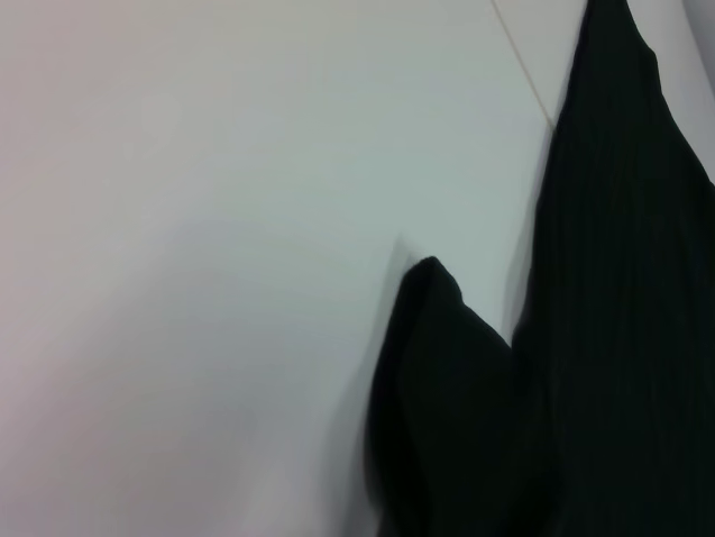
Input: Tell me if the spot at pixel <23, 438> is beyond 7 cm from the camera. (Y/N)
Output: Y
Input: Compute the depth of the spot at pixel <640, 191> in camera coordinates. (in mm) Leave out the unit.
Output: 487
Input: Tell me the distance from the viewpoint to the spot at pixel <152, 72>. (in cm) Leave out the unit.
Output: 16.6
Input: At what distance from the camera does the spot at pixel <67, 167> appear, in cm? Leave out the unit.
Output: 14.3
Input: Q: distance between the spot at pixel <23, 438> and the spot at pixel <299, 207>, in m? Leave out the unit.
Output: 0.099
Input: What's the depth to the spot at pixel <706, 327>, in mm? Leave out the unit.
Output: 566
